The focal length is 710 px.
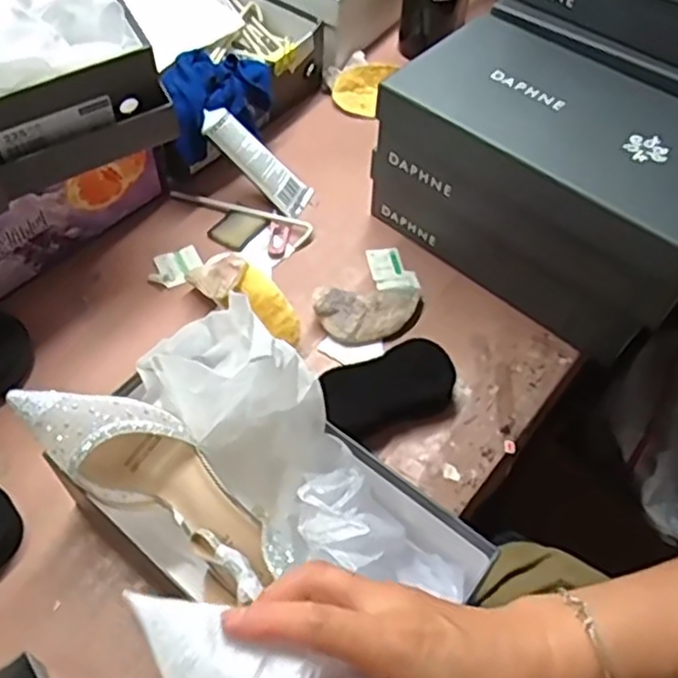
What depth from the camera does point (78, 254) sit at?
738mm

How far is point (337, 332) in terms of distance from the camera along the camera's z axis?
2.249ft

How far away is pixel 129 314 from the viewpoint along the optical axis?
0.69m

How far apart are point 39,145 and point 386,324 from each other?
0.35 m

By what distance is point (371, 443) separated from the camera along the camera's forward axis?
63.0cm

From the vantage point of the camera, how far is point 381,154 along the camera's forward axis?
679mm

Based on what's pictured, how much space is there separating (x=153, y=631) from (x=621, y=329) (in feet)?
1.50

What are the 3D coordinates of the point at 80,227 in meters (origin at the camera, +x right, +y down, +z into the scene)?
(-0.271, -0.117, 0.722)

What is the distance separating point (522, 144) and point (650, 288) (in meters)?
0.15

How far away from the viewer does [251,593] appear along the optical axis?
1.548ft

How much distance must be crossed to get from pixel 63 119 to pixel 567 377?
50.6cm

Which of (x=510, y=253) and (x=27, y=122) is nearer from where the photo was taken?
(x=27, y=122)

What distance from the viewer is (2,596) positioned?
1.829ft

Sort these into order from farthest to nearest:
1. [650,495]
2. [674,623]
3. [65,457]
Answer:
[650,495], [65,457], [674,623]

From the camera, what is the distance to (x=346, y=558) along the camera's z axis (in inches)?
17.57

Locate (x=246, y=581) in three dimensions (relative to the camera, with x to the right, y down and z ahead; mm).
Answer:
(-61, 157, 476)

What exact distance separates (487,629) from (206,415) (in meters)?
0.25

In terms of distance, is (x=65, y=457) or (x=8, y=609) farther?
(x=8, y=609)

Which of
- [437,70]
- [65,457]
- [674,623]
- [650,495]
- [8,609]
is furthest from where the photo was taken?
[650,495]

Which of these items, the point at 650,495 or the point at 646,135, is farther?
the point at 650,495

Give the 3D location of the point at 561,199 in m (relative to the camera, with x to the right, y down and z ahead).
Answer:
(0.173, -0.110, 0.555)

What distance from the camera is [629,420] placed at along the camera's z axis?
938mm

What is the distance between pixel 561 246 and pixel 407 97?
182mm
